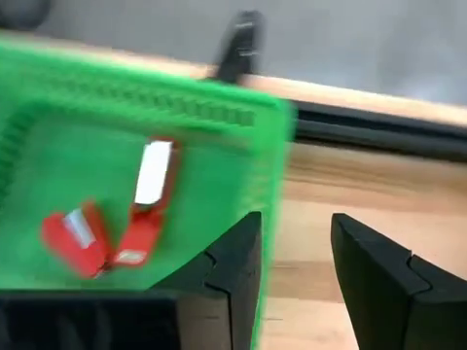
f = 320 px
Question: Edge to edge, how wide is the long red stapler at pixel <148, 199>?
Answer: 17 mm or so.

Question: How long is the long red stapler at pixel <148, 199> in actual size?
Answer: Maybe 69 mm.

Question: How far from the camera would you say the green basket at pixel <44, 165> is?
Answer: Looks like 174 mm.

